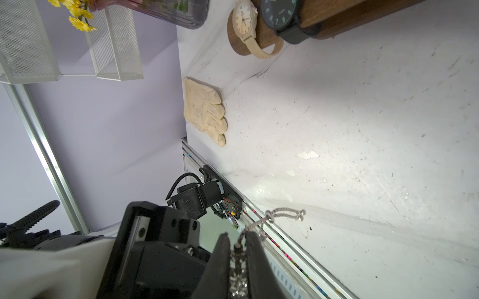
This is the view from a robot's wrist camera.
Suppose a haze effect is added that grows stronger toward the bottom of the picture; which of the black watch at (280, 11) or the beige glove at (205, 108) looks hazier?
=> the beige glove
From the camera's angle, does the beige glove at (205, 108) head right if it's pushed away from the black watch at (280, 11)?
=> no
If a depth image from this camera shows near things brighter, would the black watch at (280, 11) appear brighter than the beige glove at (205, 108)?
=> yes
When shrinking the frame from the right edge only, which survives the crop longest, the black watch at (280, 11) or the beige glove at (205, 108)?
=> the beige glove
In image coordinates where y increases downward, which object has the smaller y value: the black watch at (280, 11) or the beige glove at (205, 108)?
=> the black watch
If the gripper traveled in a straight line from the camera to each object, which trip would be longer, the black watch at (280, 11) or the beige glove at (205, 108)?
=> the beige glove
